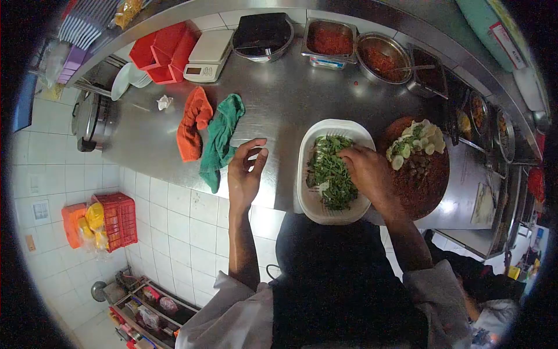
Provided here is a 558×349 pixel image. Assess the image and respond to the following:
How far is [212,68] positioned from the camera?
0.51 meters

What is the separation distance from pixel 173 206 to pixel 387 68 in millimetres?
1895

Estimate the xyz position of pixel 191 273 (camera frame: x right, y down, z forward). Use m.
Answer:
(-0.972, 1.096, 1.461)

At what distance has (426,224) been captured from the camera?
0.50 m

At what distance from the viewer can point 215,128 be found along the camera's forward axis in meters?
0.52

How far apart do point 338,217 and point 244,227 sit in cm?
23.0

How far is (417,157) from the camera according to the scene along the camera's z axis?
1.465 feet

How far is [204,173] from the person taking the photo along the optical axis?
542mm

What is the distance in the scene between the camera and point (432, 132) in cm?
41.0

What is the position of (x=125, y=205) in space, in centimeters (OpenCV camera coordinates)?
(-171.1, 38.5, 134.0)

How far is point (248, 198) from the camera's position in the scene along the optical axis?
334 mm

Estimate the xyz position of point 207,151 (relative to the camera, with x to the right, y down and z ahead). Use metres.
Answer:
(-0.240, -0.058, 0.530)

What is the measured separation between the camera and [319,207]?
486 millimetres

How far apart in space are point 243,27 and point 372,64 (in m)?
0.44

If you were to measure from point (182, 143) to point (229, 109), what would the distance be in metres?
0.20

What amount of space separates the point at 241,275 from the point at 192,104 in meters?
0.54

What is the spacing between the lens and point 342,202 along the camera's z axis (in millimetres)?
483

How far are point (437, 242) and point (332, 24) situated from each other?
183.0 centimetres
